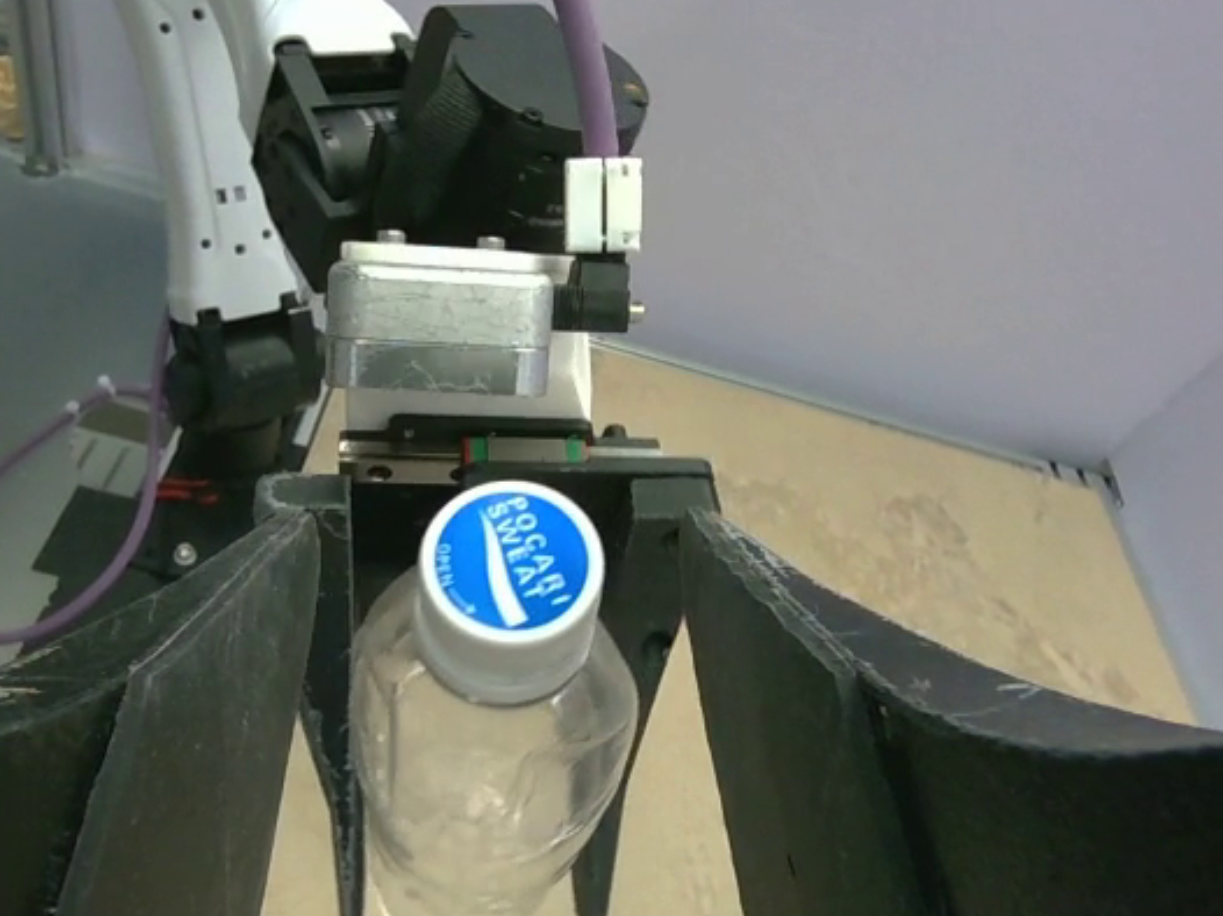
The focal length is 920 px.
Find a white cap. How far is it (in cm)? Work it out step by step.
Location: (512, 552)
Edges: (499, 704), (518, 482)
Apparent span = sqrt((518 - 499)^2 + (704 - 482)^2) = 223 px
Actual span ≈ 3.6 cm
Distance from the camera = focal length * actual span / apparent span = 920 * 3.6 / 223 = 14.9 cm
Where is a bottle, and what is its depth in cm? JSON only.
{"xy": [496, 696], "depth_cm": 14.7}
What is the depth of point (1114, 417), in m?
0.870
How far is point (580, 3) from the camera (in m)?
0.176
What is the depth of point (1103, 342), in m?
0.814
